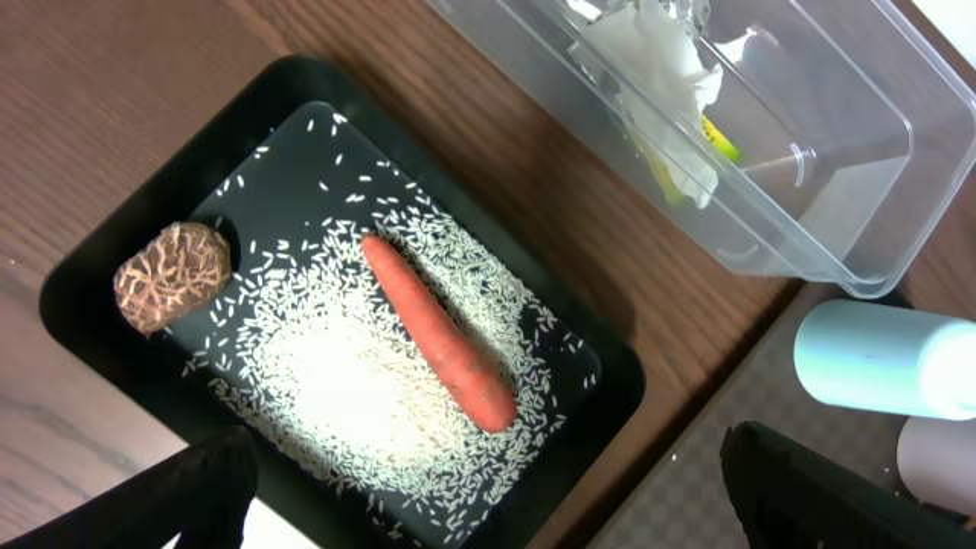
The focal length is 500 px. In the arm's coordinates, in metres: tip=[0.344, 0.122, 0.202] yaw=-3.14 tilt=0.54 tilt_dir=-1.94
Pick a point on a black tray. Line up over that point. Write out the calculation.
Black tray: pixel (138, 360)
Where the gripper would land: (416, 347)
Error right in the picture ≈ -0.149 m
Error up in the picture ≈ -0.008 m
Picture right, in the arm's axes = (cos(yaw), sin(yaw)) = (cos(-3.14), sin(-3.14)) = (-1.000, -0.002)
Picture up, in the arm's axes = (-sin(yaw), cos(yaw)) = (0.002, -1.000)
Move = error right × picture right + error up × picture up = -0.149 × (-1.000, -0.002) + (-0.008) × (0.002, -1.000) = (0.149, 0.008) m
Target = tip + move = (0.344, 0.122) + (0.149, 0.008) = (0.493, 0.130) m
Length of the move = √(0.149² + 0.008²) = 0.149 m
Lined up before moving (within 0.02 m)? 0.149 ≥ 0.02, so no
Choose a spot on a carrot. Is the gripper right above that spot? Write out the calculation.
Carrot: pixel (465, 371)
Where the gripper would land: (416, 347)
Error right in the picture ≈ 0.027 m
Error up in the picture ≈ -0.013 m
Picture right, in the arm's axes = (cos(yaw), sin(yaw)) = (cos(-3.14), sin(-3.14)) = (-1.000, -0.002)
Picture up, in the arm's axes = (-sin(yaw), cos(yaw)) = (0.002, -1.000)
Move = error right × picture right + error up × picture up = 0.027 × (-1.000, -0.002) + (-0.013) × (0.002, -1.000) = (-0.027, 0.013) m
Target = tip + move = (0.344, 0.122) + (-0.027, 0.013) = (0.317, 0.135) m
Length of the move = √((-0.027)² + 0.013²) = 0.030 m
Lined up (within 0.02 m)? 0.030 ≥ 0.02, so no
